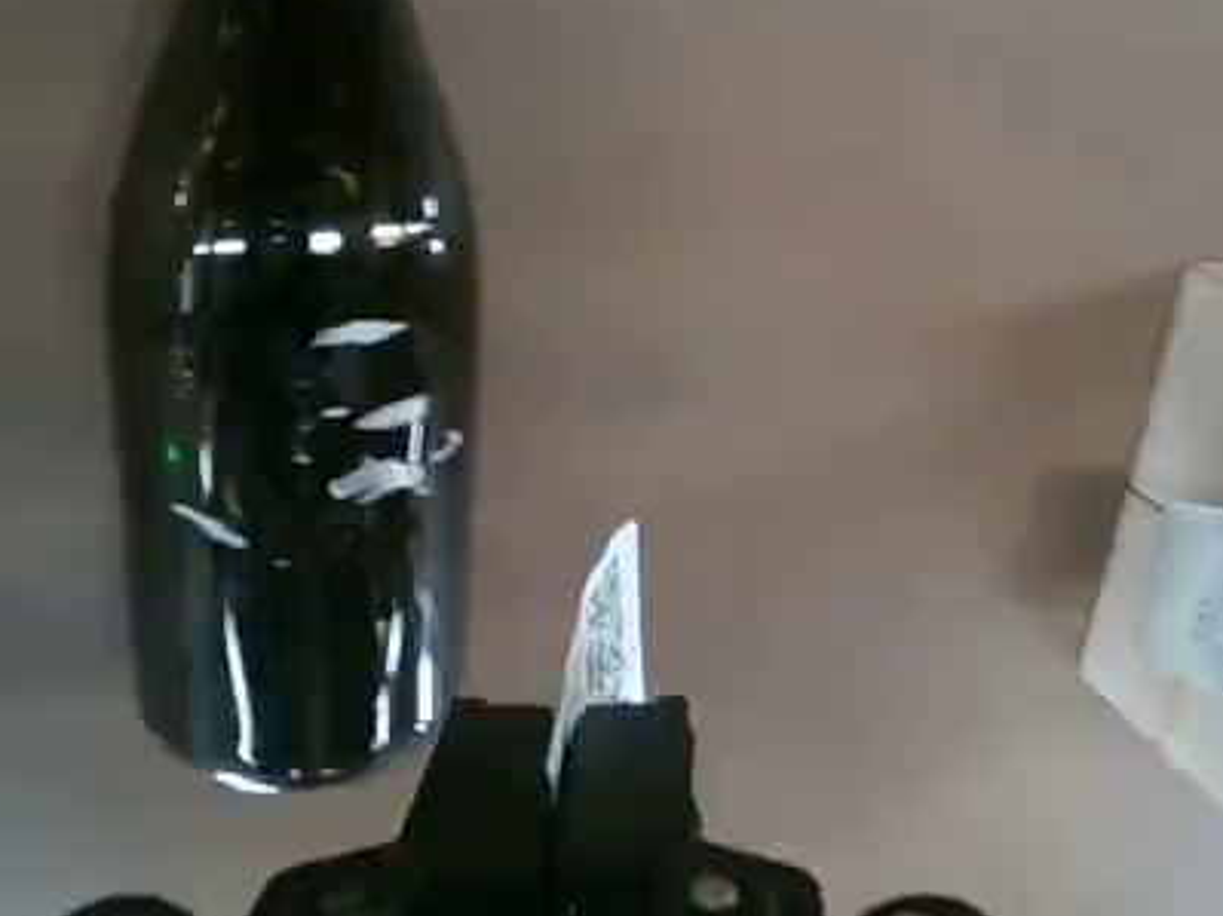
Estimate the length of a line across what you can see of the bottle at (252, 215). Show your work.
Real size ~ 8.0 cm
Edges: (111, 215), (470, 215)
Size in the image = 470 - 111 = 359 px
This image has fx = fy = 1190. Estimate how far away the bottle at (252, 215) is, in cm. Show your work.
Depth = focal length * real size / size in the image = 1190 * 8.0 / 359 = 26.5 cm
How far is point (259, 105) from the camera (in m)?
0.254
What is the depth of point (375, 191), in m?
0.263
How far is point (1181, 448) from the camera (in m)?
0.466
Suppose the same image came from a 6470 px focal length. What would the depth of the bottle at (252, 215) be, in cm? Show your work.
Depth = focal length * real size / size in the image = 6470 * 8.0 / 359 = 144.2 cm
